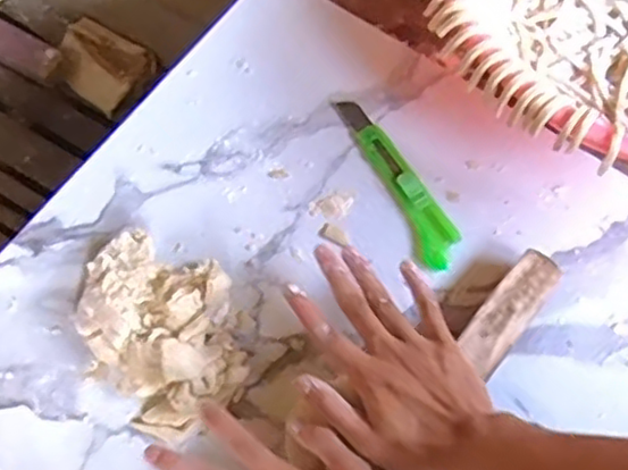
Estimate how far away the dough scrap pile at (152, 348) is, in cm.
58.2
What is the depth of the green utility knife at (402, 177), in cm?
63.6
